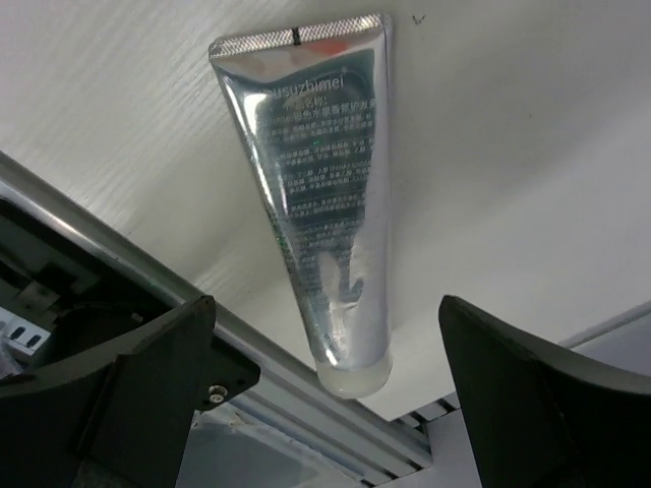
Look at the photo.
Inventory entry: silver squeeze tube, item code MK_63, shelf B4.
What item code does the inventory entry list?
The item code listed is MK_63.

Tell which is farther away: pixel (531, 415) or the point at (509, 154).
It's the point at (509, 154).

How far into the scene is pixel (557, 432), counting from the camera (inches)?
Depth: 2.8in.

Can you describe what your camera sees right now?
A shiny silver squeeze tube with printed text lies on a pale, flat surface, with its translucent cap pointing toward the bottom of the view. Two dark gripper fingers reach in from the lower left and lower right. A metal rail runs diagonally along the lower left, with dark mechanical parts beside it.

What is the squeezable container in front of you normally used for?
Holding and dispensing a cream or gel

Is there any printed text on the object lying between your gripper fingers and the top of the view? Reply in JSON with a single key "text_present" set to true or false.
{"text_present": true}

